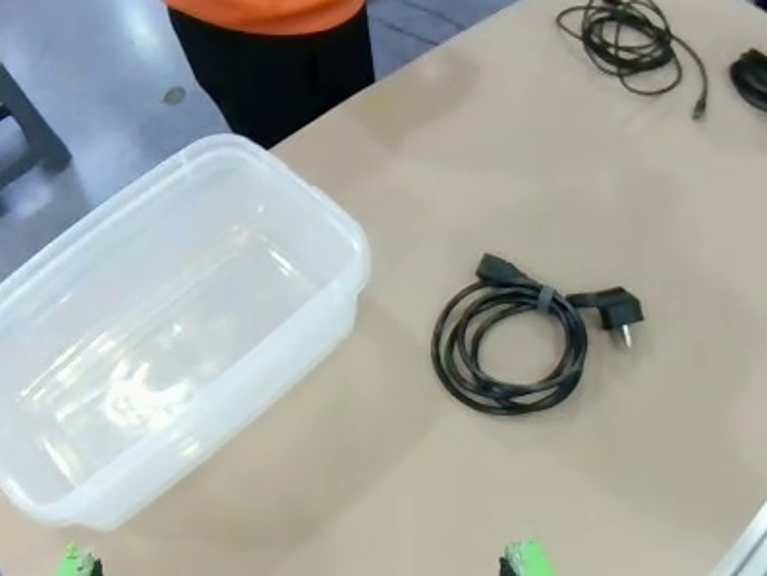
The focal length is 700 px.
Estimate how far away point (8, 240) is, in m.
1.935
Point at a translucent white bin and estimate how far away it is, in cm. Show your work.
Position in the image: (174, 314)
Edge pixels: (75, 226), (238, 430)
Size in pixels = sqrt((238 - 75)^2 + (430 - 226)^2) = 261 px
Real size ≈ 22.3 cm
Distance from the camera = focal length * real size / size in pixels = 700 * 22.3 / 261 = 59.8 cm
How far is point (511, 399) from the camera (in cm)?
56.5
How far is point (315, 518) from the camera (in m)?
0.547
